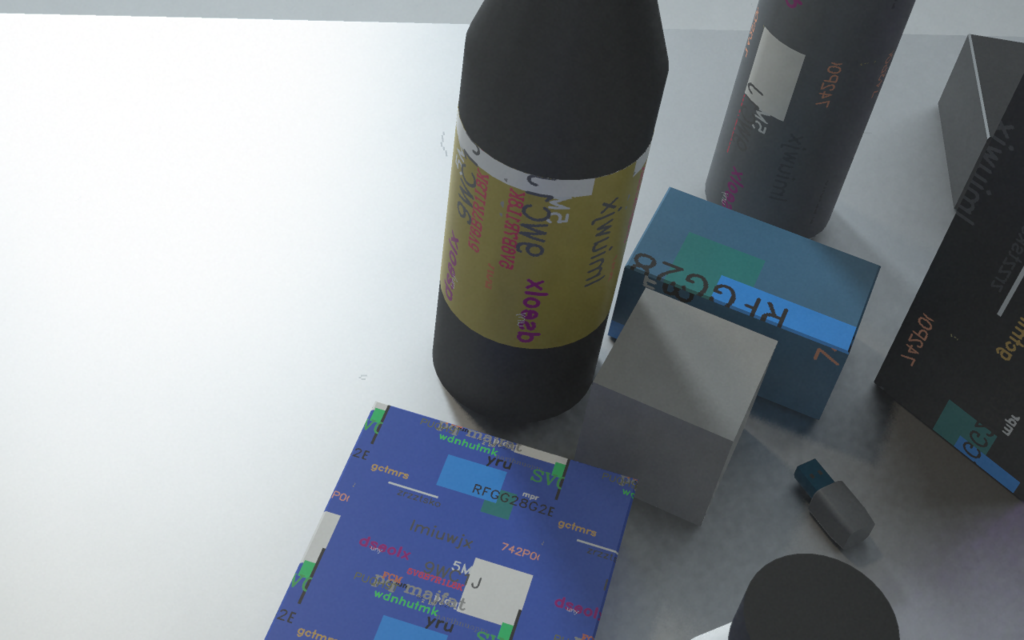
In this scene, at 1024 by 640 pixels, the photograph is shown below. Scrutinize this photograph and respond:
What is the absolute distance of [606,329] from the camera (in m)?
0.514

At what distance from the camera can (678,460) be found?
0.440 meters

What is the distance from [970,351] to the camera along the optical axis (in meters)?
0.467

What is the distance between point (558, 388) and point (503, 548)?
82 mm

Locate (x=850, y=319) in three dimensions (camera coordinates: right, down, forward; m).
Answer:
(0.118, 0.000, 0.477)

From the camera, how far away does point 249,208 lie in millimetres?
535

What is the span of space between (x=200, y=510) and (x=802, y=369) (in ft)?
0.695

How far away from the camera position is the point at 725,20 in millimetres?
2290

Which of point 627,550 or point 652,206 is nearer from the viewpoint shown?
point 627,550

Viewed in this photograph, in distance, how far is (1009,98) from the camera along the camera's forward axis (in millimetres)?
572

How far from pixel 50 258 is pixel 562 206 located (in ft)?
0.702

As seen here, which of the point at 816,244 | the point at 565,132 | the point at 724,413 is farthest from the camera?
the point at 816,244

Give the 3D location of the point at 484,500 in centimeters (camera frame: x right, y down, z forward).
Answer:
(-0.8, 5.5, 41.5)

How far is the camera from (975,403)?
18.74 inches

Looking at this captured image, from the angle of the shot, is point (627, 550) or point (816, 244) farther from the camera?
point (816, 244)

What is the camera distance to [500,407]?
47.4 cm

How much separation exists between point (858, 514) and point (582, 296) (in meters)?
0.119

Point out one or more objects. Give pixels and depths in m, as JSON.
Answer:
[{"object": "plug", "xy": [834, 506], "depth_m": 0.455}]
